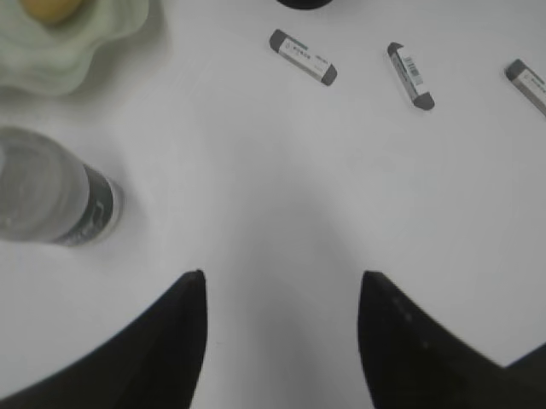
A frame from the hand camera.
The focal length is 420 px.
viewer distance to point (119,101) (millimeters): 344
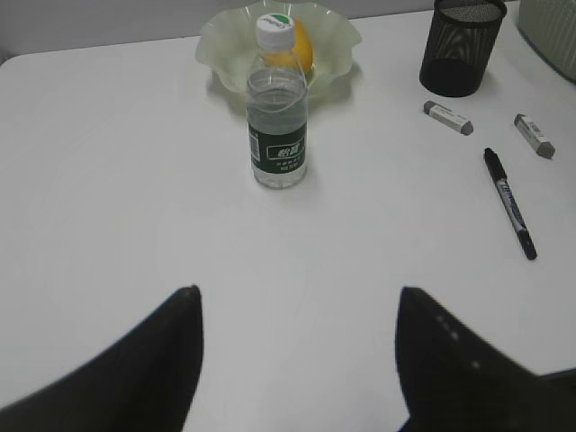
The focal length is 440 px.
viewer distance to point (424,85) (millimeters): 581
